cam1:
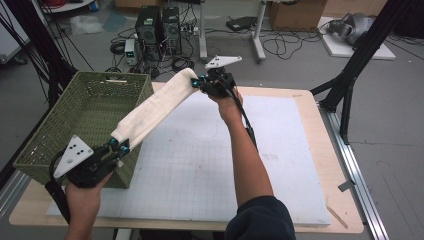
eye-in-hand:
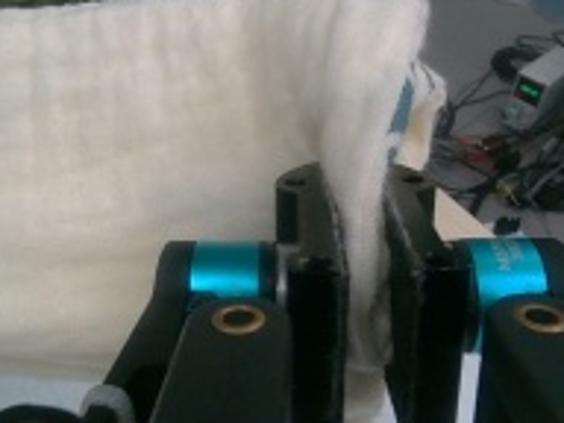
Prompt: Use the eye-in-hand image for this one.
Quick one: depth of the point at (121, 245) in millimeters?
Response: The point at (121, 245) lies at roughly 147 millimetres from the camera.

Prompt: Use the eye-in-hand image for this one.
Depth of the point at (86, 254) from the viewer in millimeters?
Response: From where the picture was taken, the point at (86, 254) is about 146 millimetres away.

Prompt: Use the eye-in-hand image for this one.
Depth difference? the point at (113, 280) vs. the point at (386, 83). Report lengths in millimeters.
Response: Relative to the camera, the point at (113, 280) is deeper than the point at (386, 83) by 47 millimetres.

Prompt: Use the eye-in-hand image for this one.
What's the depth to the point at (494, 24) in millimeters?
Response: Looking through the camera, the point at (494, 24) is about 2081 millimetres away.

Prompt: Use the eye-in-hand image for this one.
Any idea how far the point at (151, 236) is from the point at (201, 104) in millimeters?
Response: Between the point at (151, 236) and the point at (201, 104), the distance is 32 millimetres.

